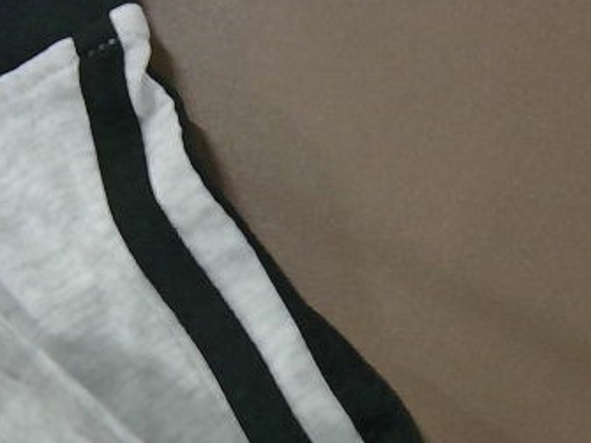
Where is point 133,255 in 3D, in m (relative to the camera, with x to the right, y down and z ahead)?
(-0.037, 0.008, 0.184)

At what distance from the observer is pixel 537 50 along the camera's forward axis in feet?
0.60

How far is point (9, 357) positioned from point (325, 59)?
0.10 meters

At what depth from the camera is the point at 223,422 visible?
0.17 meters

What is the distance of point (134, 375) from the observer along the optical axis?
17.9cm

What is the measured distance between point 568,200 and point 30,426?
12.7cm

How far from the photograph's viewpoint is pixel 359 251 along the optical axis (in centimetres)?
18.0

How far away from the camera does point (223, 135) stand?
19.0cm

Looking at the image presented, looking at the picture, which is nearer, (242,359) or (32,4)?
(242,359)

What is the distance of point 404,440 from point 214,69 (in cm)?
9.5

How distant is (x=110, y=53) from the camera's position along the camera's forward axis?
19.2 cm

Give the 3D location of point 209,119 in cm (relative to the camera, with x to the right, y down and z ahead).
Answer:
(-2.0, -2.4, 19.2)

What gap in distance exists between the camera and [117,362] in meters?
0.18

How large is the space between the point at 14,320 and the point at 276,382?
0.202 feet

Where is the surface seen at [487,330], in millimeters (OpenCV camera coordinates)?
(41, 23, 173)

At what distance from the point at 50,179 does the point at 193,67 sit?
0.140ft

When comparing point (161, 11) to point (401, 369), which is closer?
point (401, 369)

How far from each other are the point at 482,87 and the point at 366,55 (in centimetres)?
2.7

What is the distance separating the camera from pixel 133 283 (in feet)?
0.60

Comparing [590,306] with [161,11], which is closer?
[590,306]

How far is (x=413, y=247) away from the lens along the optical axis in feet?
0.59
